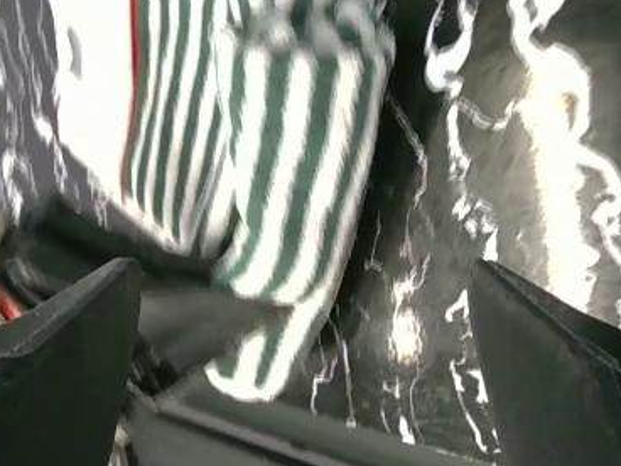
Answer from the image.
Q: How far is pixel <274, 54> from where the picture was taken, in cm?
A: ~24.2 cm
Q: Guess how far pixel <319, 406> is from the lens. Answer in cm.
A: ~37.0 cm
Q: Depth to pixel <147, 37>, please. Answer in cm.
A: ~35.2 cm
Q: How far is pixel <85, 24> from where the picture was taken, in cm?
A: ~38.2 cm
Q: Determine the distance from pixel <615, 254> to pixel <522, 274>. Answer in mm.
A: ~38 mm
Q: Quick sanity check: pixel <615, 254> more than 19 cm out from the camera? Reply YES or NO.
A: YES
